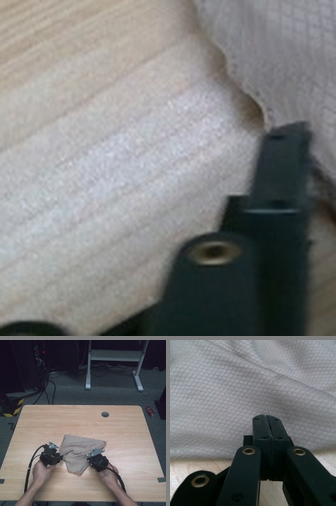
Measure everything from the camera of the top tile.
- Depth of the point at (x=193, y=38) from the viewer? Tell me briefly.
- Roughly 12.6 cm.
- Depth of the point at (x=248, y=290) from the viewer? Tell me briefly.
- Roughly 6.3 cm.
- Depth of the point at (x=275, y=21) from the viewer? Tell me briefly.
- Roughly 10.9 cm.
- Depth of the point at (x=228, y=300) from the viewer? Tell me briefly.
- Roughly 6.3 cm.
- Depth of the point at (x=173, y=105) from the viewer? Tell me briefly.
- Roughly 12.2 cm.
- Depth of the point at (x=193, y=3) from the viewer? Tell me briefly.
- Roughly 12.9 cm.
